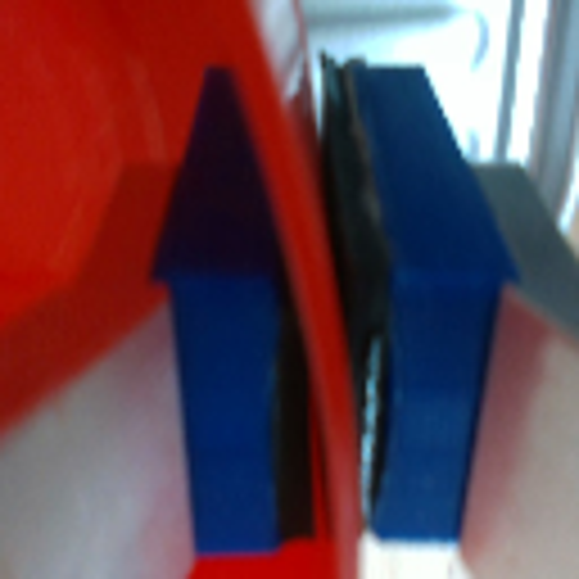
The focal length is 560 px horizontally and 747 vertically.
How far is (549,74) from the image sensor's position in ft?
0.82

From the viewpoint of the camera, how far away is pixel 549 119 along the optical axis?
255 millimetres

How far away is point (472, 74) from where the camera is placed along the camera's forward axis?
0.24 meters

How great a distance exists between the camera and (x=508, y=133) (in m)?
0.25

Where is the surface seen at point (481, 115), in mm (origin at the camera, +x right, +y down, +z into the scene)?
(85, -58, 251)

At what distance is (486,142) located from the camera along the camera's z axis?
0.835 feet

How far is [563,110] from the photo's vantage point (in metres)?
0.25

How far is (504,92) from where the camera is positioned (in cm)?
24.6

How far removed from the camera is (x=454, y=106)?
0.820ft

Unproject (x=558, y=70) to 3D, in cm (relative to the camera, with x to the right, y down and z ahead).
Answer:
(11.8, -7.2, 24.9)

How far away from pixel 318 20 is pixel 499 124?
87mm

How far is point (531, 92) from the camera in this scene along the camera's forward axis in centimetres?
25.0

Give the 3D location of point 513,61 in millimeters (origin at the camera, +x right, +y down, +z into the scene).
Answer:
(97, -74, 244)

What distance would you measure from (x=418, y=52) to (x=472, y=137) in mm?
39
